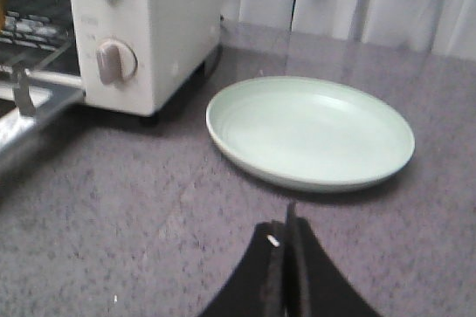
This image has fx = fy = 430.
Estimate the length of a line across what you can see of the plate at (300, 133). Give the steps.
True size ≈ 18.6 cm
Opposite edges: (206, 114), (411, 155)
Apparent size = √((411 - 206)² + (155 - 114)²) = 209 px
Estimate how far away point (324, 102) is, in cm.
47.8
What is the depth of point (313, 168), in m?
0.379
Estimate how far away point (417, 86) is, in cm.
58.0
